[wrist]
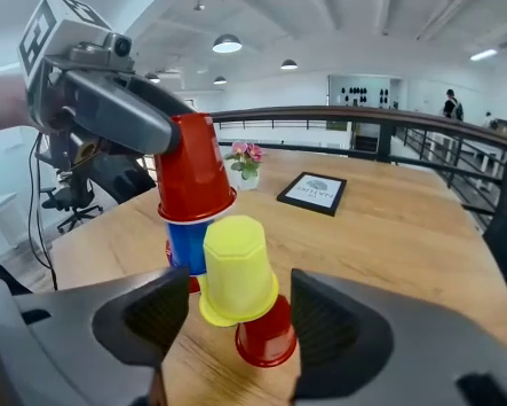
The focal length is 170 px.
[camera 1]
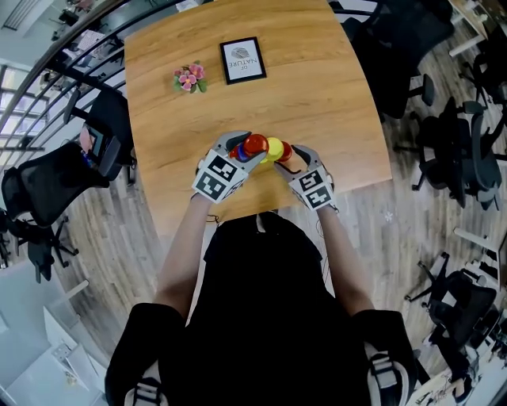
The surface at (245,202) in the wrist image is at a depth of 0.46 metres.
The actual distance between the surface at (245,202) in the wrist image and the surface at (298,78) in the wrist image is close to 6.24 metres.
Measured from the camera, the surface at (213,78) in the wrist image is 5.40 metres away.
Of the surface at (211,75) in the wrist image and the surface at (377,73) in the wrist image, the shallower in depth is the surface at (377,73) in the wrist image.
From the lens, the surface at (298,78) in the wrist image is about 4.89 metres away.
